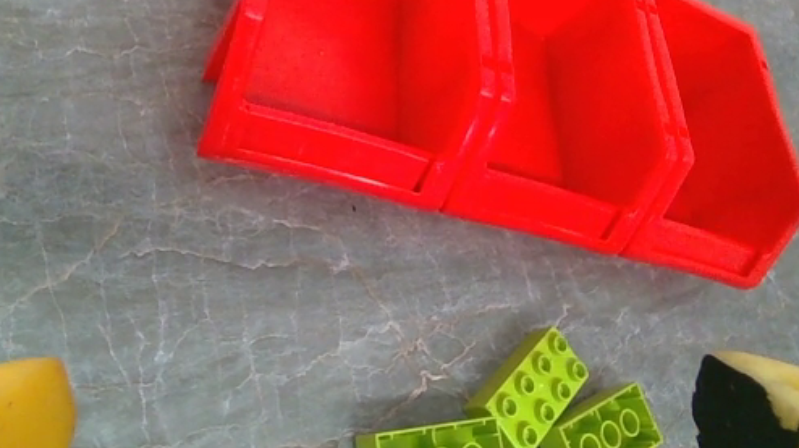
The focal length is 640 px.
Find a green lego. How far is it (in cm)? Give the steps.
Pixel: (537, 380)
Endpoints: (501, 367), (557, 416)
Size in the image = √((557 - 501)² + (416 - 367)²) = 74 px
Real size ≈ 3.4 cm
Depth = focal length · real size / size in the image = 640 · 3.4 / 74 = 29.4 cm
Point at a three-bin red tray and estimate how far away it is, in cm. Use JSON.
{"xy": [427, 49], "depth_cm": 34.7}
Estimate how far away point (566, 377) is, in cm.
32.0
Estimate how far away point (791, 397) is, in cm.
7.4
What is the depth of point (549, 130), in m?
0.416
